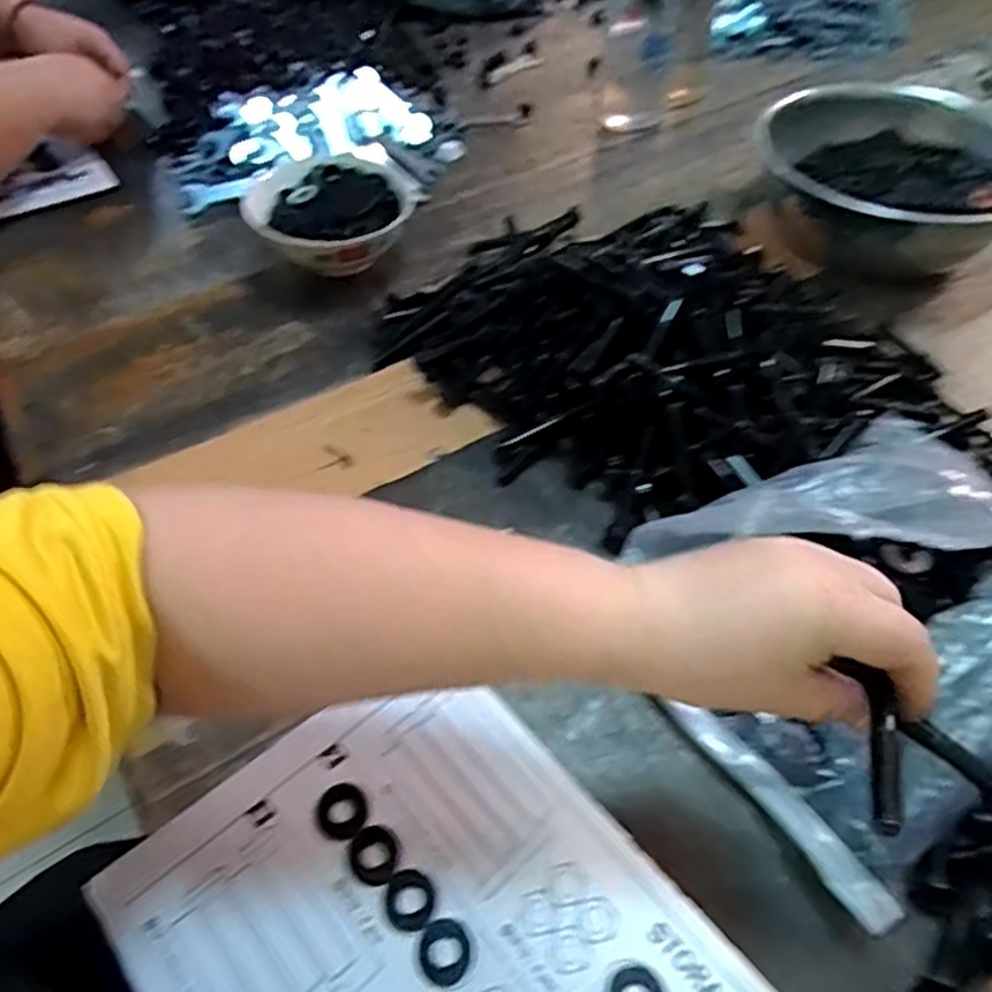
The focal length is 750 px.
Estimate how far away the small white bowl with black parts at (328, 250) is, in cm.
66.1
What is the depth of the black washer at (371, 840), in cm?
33.5
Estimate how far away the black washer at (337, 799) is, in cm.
34.7
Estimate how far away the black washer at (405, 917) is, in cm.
32.4
